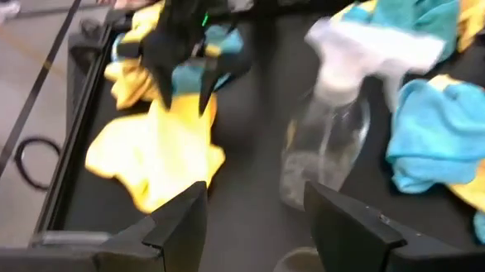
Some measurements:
TCP lateral offset to the soft teal microfiber towel seen at (443, 126):
10.4 inches to the right.
finger-to-yellow towel seen at (152, 151) gap:
12.5 inches.
the soft teal microfiber towel seen at (443, 126) approach-axis distance ahead of gripper:
9.5 inches.
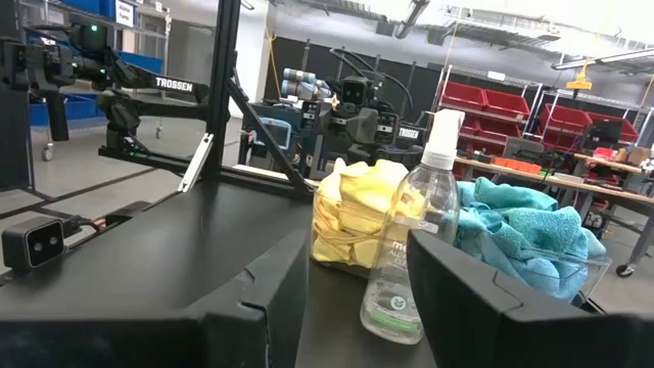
TCP lateral offset to the blue towel seen at (523, 235):
9.8 inches to the right.
finger-to-bottle gap:
9.4 inches.
the blue towel seen at (523, 235) approach-axis distance ahead of gripper:
11.6 inches.
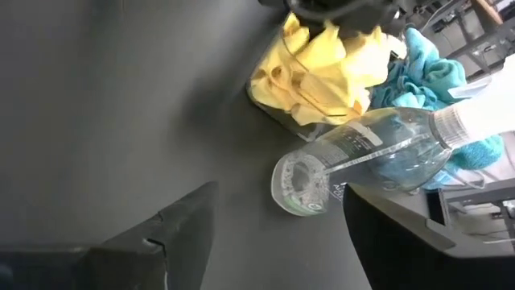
TCP lateral offset to the yellow cloth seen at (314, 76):
2.1 inches to the right.
finger-to-bottle gap:
6.0 inches.
the yellow cloth approach-axis distance ahead of gripper:
8.5 inches.
